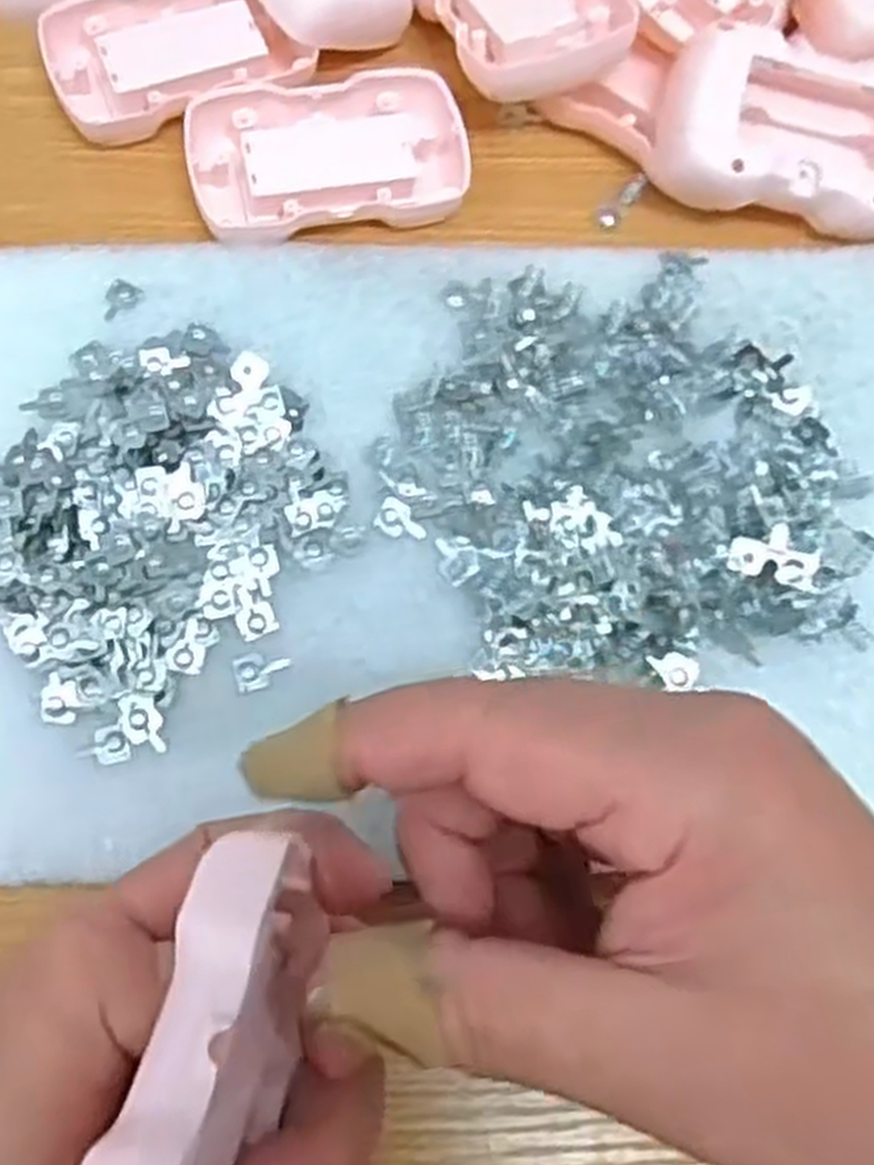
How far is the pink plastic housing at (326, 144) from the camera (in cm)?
34.0
